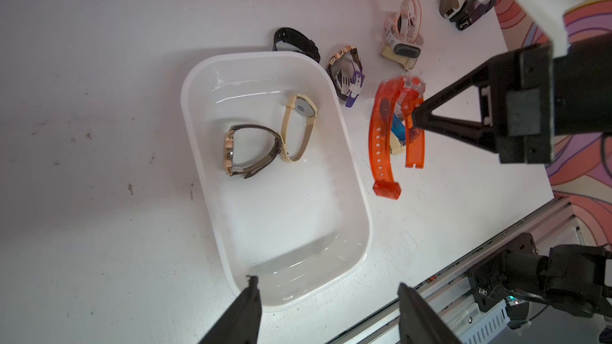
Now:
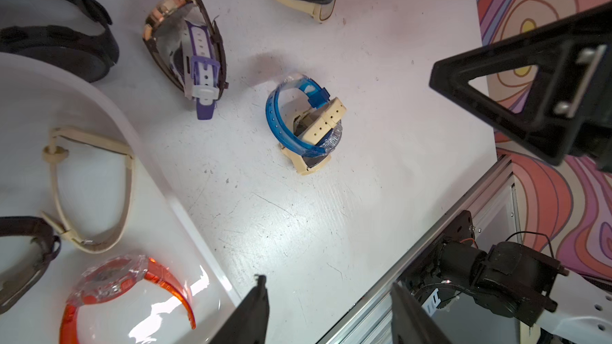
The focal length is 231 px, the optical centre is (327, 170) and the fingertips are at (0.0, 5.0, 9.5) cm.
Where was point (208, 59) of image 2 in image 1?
[360, 73]
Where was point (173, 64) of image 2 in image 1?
[337, 79]
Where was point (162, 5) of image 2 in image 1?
[341, 50]
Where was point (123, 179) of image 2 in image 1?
[304, 130]
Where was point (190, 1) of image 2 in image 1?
[353, 49]
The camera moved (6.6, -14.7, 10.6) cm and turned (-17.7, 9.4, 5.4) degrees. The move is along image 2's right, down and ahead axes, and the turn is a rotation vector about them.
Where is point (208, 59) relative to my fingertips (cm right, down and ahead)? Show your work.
Match in image 1: (360, 73)
Lens distortion: small
Corrected for the turn = (360, 73) rotated by (17.7, -9.4, -5.4) degrees = (310, -27)
Shift in x = 310 - 208 = 102 px
Pixels from centre = 310 - 327 = -17 px
Depth = (focal length * move right - pixels from centre * move ahead) / shift = (231 * 6.6 - (-17) * 10.6) / 102 = (1524.6 - (-180.2)) / 102 = 1704.8 / 102 = 16.7 cm
Right of the camera ~ -8.6 cm
Down from the camera ~ -7.5 cm
From the fingertips = (right, down, depth) - fingertips = (-8.6, -7.5, 16.7) - (0.0, 5.0, 9.5) = (-8.6, -12.5, 7.2) cm
Between the fingers? no
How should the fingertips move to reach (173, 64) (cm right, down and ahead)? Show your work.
Match in image 1: (337, 79)
Lens distortion: small
Corrected for the turn = (337, 79) rotated by (17.7, -9.4, -5.4) degrees = (282, -19)
Shift in x = 282 - 173 = 109 px
Pixels from centre = 282 - 327 = -45 px
Depth = (focal length * move right - pixels from centre * move ahead) / shift = (231 * 6.6 - (-45) * 10.6) / 109 = (1524.6 - (-477)) / 109 = 2001.6 / 109 = 18.4 cm
Right of the camera ~ -12.3 cm
Down from the camera ~ -7.9 cm
From the fingertips = (right, down, depth) - fingertips = (-12.3, -7.9, 18.4) - (0.0, 5.0, 9.5) = (-12.3, -12.9, 8.9) cm
Between the fingers? no
